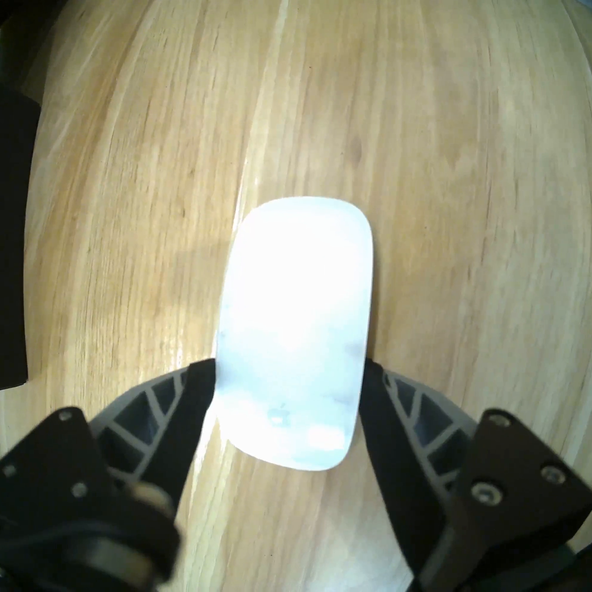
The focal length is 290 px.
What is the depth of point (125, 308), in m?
0.148
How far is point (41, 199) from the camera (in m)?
0.172
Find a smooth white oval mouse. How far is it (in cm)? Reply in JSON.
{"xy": [295, 309], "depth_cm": 9.9}
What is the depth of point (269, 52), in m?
0.134
